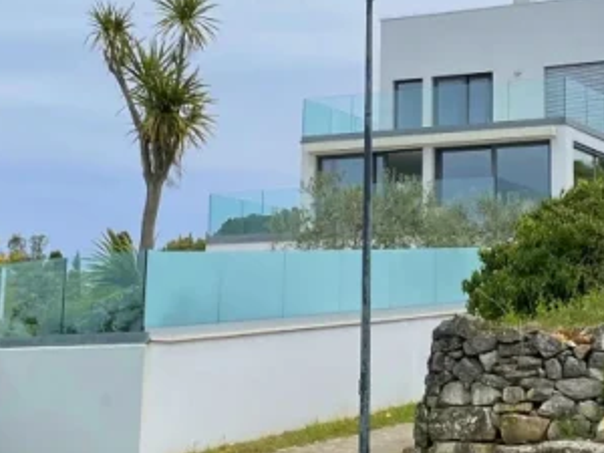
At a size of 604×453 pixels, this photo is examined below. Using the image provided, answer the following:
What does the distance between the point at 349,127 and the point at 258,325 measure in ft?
41.6

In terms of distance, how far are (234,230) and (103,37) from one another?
7685mm

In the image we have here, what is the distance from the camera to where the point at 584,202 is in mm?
14239

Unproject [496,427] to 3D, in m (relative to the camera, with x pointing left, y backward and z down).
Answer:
(-1.99, -11.38, 2.05)

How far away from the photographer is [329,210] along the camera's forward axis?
987 inches

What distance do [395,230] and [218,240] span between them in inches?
154

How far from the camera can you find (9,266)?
15.6 meters

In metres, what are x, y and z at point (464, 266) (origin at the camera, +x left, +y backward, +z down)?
(-3.15, -21.70, 0.78)

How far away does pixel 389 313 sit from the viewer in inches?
758

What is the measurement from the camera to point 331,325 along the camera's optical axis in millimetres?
17547

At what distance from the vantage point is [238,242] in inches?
996

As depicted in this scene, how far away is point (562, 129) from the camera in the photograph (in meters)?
25.8

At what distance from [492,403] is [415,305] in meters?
8.63

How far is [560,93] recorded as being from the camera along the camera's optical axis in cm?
2617

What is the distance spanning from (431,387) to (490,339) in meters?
0.87

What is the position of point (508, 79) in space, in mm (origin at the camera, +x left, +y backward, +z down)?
(-5412, -29421, -3827)

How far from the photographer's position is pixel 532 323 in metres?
12.0
